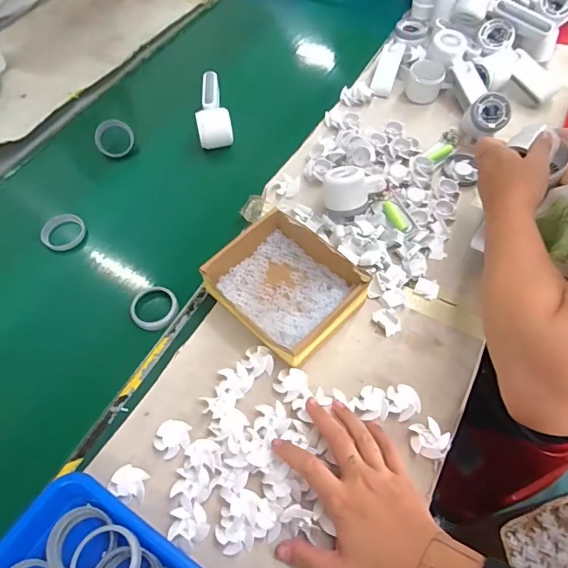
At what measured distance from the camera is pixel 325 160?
67.4cm

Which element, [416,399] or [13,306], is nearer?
[416,399]

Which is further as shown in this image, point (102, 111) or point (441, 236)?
point (102, 111)

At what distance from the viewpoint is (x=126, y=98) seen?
0.843 metres

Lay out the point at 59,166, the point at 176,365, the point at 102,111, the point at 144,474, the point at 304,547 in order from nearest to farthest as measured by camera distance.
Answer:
the point at 304,547 → the point at 144,474 → the point at 176,365 → the point at 59,166 → the point at 102,111

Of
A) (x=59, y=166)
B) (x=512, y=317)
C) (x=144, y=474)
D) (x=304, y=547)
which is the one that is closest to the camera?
(x=512, y=317)

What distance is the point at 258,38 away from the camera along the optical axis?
3.228ft

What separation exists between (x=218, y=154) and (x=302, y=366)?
1.394ft

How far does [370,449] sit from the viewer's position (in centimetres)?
42.7

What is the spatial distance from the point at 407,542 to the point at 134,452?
0.928 ft

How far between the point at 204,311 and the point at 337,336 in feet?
0.563

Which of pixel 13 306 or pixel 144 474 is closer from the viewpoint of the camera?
pixel 144 474

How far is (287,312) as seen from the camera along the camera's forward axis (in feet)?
1.777

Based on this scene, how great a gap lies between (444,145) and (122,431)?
24.65 inches

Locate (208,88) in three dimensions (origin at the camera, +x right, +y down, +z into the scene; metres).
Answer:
(-0.132, -0.345, 0.763)

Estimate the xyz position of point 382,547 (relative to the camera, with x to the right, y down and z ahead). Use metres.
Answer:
(0.085, 0.228, 0.374)

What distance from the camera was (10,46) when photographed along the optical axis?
3.185 feet

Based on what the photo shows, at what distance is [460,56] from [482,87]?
0.069m

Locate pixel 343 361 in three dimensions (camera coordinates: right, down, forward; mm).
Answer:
(71, 92, 514)

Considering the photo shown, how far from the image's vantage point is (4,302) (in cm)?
60.6

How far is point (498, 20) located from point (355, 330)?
65.0 cm

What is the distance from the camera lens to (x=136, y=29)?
946mm

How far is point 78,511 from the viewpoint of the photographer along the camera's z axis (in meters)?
0.422
